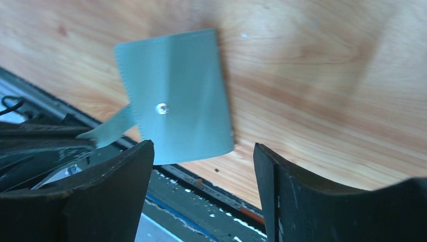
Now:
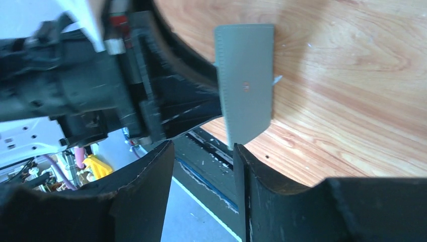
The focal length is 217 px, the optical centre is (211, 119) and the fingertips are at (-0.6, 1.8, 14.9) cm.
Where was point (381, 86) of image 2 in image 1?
[332, 82]
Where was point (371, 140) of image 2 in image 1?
[327, 145]
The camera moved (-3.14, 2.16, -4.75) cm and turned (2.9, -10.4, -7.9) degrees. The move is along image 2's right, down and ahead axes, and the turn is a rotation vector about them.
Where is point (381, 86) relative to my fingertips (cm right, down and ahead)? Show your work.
Same point in image 1: (332, 82)
Lens distortion: small
With the camera's turn undone = (332, 82) rotated by (-2.9, 10.4, 7.9) degrees = (393, 111)
Shift in y = 111 - 86 = 25 px
Pixels from centre = 111 - 119 = -8 px
Depth = (focal length * move down - pixels from centre * move ahead) / shift = (217 * 2.16 - (-8) * (-4.75)) / 25 = (468.72 - 38) / 25 = 430.72 / 25 = 17.2 cm
Right of the camera ≈ 13.7 cm
Down from the camera ≈ -2.7 cm
Offset = (right, down, depth) - fingertips = (13.7, -2.7, 17.2) - (-0.6, 1.8, 14.9) = (14.3, -4.5, 2.3) cm
If I closed now, would that point be between the fingertips? no
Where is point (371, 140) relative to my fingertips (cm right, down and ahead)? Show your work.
Same point in image 1: (327, 145)
Lens distortion: small
With the camera's turn undone = (327, 145) rotated by (-2.9, 10.4, 7.9) degrees = (379, 181)
Shift in y = 181 - 140 = 41 px
Pixels from centre = 181 - 119 = 62 px
Depth = (focal length * move down - pixels from centre * move ahead) / shift = (217 * 2.16 - 62 * (-4.75)) / 41 = (468.72 - (-294.5)) / 41 = 763.22 / 41 = 18.6 cm
Right of the camera ≈ 14.0 cm
Down from the camera ≈ 1.8 cm
Offset = (right, down, depth) - fingertips = (14.0, 1.8, 18.6) - (-0.6, 1.8, 14.9) = (14.6, 0.0, 3.7) cm
If I closed now, would that point be between the fingertips? no
